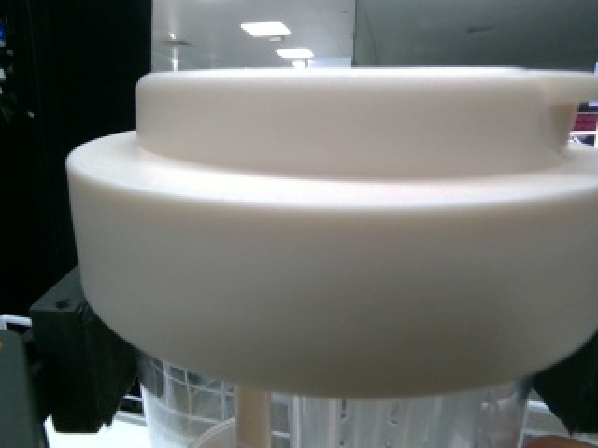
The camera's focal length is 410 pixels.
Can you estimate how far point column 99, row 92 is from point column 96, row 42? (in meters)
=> My estimate is 0.146 m.
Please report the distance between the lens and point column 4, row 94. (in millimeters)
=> 1063 mm or so.
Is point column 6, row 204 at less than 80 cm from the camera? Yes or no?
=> no
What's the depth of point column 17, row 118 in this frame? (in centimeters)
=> I'd estimate 109.1 cm.
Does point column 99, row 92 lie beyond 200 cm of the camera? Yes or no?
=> no
